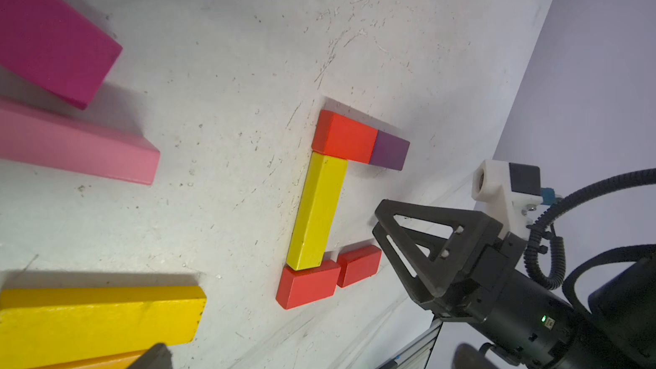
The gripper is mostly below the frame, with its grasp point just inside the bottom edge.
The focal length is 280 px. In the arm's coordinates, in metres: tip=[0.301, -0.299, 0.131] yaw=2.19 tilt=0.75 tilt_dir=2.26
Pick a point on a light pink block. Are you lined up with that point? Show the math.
Light pink block: at (41, 139)
Going straight down, the gripper lands at: (189, 230)
Error right in the image ≈ -0.048 m
Error up in the image ≈ 0.064 m
Image right, in the arm's axes = (cos(yaw), sin(yaw)) = (cos(2.19), sin(2.19)) = (-0.580, 0.814)
Image up, in the arm's axes = (-sin(yaw), cos(yaw)) = (-0.814, -0.580)
Move = error right × image right + error up × image up = -0.048 × (-0.580, 0.814) + 0.064 × (-0.814, -0.580) = (-0.024, -0.076) m
New position = tip + move = (0.301, -0.299) + (-0.024, -0.076) = (0.277, -0.375) m
Distance to move = √((-0.024)² + (-0.076)²) = 0.080 m
Lined up (within 0.02 m)? 0.080 ≥ 0.02, so no
